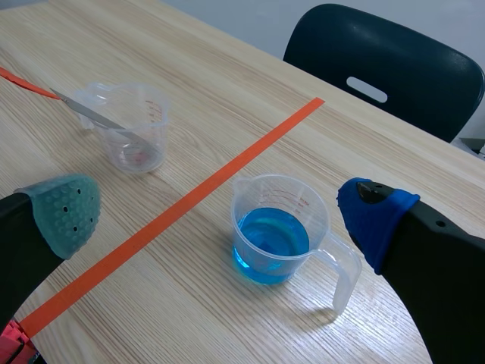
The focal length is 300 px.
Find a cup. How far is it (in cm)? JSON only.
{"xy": [280, 216], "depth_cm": 33.4}
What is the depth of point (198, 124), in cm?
47.5
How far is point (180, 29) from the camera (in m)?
0.680
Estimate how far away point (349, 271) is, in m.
0.275
